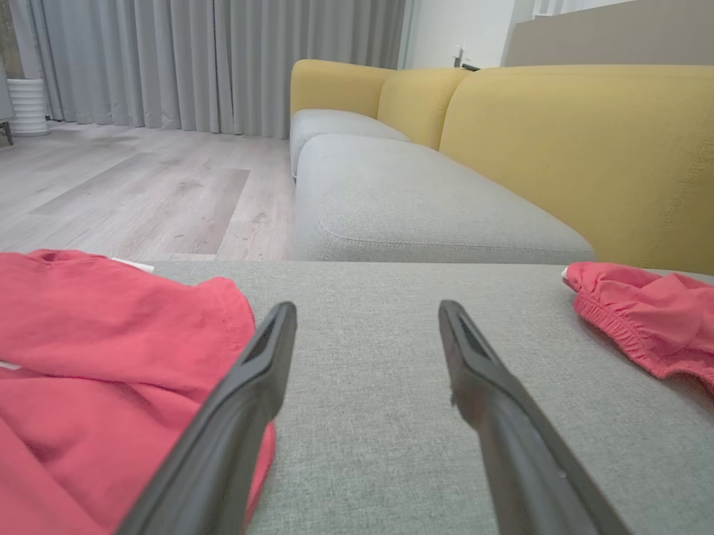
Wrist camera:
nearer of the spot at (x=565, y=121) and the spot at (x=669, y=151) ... spot at (x=669, y=151)
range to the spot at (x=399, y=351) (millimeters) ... 262
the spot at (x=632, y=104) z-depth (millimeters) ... 710
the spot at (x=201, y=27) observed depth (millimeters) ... 2953
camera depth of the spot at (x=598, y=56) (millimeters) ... 1170
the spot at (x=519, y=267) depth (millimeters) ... 467
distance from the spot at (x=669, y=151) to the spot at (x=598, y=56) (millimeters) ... 764
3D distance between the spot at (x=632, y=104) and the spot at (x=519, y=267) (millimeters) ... 529
